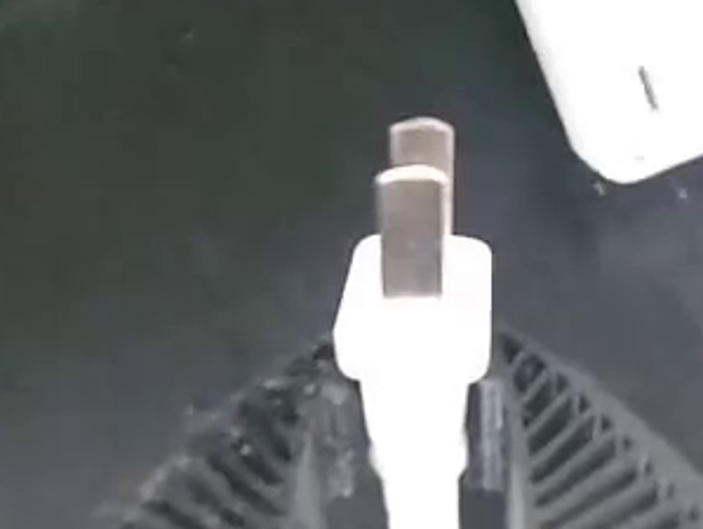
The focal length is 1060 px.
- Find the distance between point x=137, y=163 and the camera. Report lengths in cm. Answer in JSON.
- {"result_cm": 14.2}
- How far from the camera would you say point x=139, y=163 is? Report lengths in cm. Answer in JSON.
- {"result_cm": 14.2}
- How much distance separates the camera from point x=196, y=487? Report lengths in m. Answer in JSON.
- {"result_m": 0.100}
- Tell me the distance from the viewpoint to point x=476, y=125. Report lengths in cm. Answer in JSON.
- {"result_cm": 13.8}
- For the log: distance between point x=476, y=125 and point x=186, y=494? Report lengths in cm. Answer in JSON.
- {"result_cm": 6.3}
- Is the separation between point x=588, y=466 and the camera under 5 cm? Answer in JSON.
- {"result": false}
